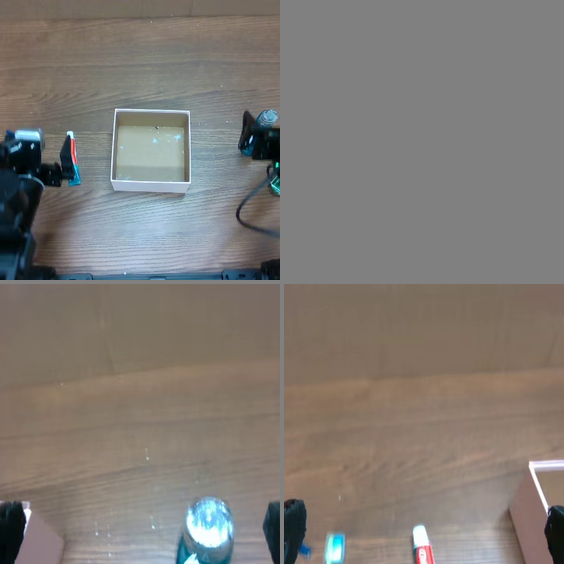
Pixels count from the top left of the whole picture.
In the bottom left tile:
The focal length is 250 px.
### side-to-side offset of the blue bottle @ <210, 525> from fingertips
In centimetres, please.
4.3 cm right

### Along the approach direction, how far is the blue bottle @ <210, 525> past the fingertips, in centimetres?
4.4 cm

